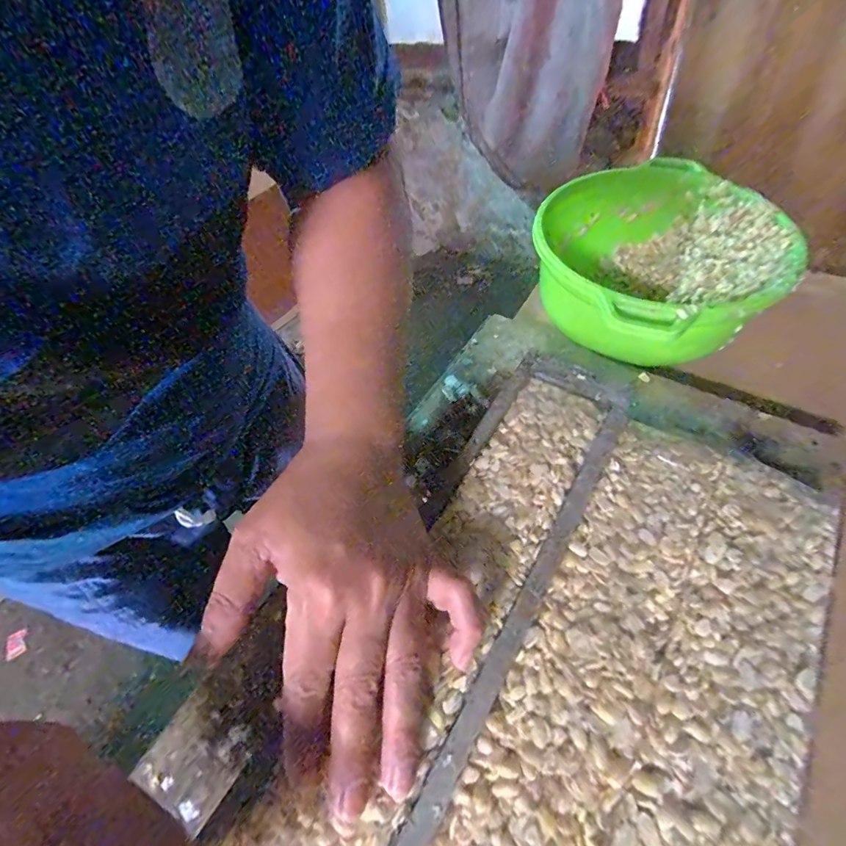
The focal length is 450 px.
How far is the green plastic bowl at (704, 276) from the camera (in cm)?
41.4
